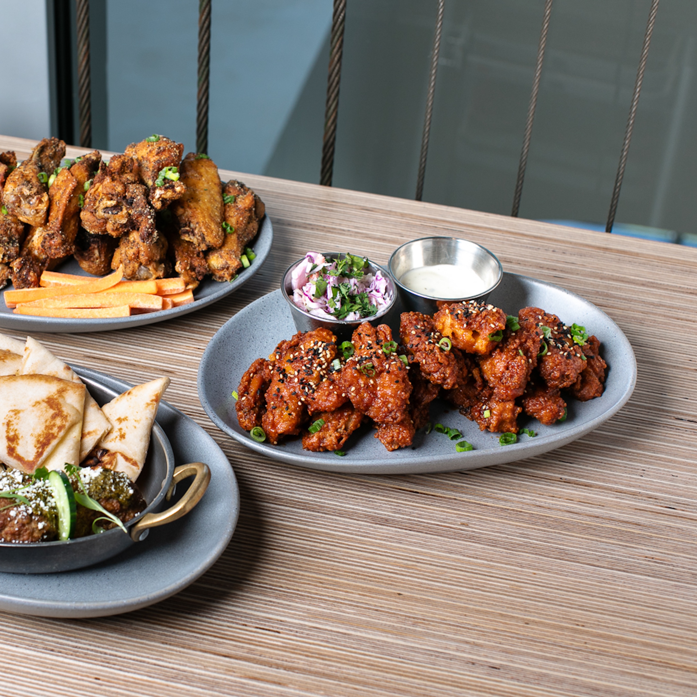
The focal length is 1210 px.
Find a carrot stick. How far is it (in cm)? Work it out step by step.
Location: (99, 301)
Endpoints: (16, 306), (170, 305)
Apparent size = √((170 − 16)² + (306 − 305)²) = 154 px
Physical size ≈ 11.1 cm
Depth = focal length × physical size ÷ apparent size = 1210 × 11.1 ÷ 154 = 87.2 cm
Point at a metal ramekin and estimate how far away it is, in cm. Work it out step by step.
Location: (322, 323)
Endpoints: (285, 302), (393, 305)
Apparent size = √((393 − 285)² + (305 − 302)²) = 108 px
Physical size ≈ 7.2 cm
Depth = focal length × physical size ÷ apparent size = 1210 × 7.2 ÷ 108 = 80.7 cm
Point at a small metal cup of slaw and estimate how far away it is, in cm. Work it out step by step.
Location: (335, 292)
Endpoints: (281, 292), (396, 294)
Apparent size = √((396 − 281)² + (294 − 292)²) = 115 px
Physical size ≈ 7.8 cm
Depth = focal length × physical size ÷ apparent size = 1210 × 7.8 ÷ 115 = 82.1 cm
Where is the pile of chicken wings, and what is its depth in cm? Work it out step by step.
Location: (420, 376)
Endpoints: (238, 398), (599, 354)
Apparent size = √((599 − 238)² + (398 − 354)²) = 364 px
Physical size ≈ 22.6 cm
Depth = focal length × physical size ÷ apparent size = 1210 × 22.6 ÷ 364 = 75.1 cm
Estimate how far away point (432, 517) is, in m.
0.735
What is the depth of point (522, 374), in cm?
74.4
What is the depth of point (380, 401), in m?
0.732
